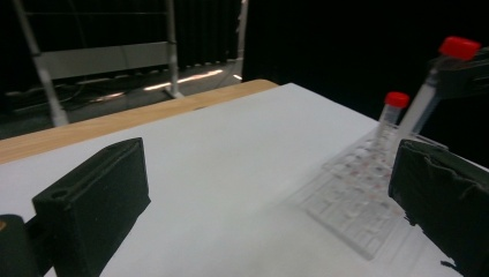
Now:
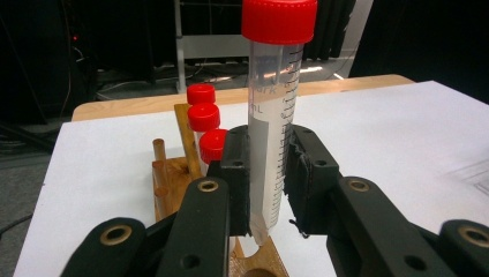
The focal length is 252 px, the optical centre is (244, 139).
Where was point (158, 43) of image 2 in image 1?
[16, 62]
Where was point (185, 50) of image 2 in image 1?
[50, 69]
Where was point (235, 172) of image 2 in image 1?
on the gripper
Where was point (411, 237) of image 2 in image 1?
on the gripper
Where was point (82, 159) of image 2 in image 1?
out of view
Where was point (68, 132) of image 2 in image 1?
out of view
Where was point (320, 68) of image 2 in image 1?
[219, 71]
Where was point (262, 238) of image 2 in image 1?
out of view
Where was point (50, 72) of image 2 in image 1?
out of view
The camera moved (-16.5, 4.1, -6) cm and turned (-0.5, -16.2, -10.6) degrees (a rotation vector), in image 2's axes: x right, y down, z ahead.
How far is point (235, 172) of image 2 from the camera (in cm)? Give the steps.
Match in image 1: it moves with the camera, so can't triangulate
Depth by eye: about 7.3 cm
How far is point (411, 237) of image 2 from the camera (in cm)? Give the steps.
Match in image 1: it moves with the camera, so can't triangulate
Depth by eye: about 5.3 cm
